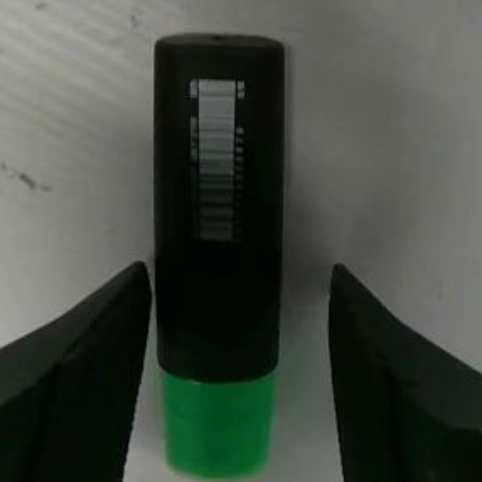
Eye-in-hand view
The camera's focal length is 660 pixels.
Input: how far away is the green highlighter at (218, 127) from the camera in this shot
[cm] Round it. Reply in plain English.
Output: In camera coordinates, the green highlighter at (218, 127) has a depth of 12 cm.
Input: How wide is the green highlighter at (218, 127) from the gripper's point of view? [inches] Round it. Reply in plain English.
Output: Side to side, the width of the green highlighter at (218, 127) is about 1 in.
